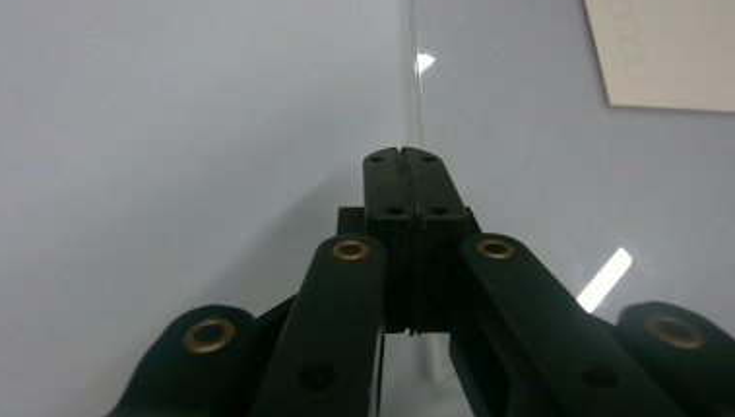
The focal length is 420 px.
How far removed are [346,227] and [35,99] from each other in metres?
0.110

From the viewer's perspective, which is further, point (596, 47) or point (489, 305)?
point (596, 47)

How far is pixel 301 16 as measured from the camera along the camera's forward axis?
150 mm

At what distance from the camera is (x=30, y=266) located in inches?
4.37

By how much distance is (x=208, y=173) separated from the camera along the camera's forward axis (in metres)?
0.126

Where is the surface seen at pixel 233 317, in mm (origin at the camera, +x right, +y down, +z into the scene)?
(-20, 16, 64)

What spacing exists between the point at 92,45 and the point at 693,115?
213mm

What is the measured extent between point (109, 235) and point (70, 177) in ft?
0.072

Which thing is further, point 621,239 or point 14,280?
point 621,239

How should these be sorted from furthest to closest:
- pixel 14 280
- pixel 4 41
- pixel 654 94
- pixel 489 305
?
pixel 654 94 > pixel 4 41 > pixel 14 280 > pixel 489 305

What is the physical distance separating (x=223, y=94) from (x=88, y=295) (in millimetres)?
70

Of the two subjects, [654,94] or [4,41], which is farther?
[654,94]

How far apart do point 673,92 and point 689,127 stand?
15 mm

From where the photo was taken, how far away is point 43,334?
106 mm

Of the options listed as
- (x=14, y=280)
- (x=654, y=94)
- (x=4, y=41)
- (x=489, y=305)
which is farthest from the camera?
(x=654, y=94)

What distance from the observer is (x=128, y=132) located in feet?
0.418

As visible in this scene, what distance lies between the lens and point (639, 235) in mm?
134

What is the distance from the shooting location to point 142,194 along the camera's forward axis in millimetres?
121

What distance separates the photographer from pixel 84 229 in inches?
4.57

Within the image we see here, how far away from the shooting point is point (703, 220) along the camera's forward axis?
0.139m

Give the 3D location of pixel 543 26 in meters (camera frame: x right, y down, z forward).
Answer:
(0.068, -0.071, 0.160)

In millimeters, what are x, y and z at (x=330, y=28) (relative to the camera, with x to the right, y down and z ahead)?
(-13, -64, 149)
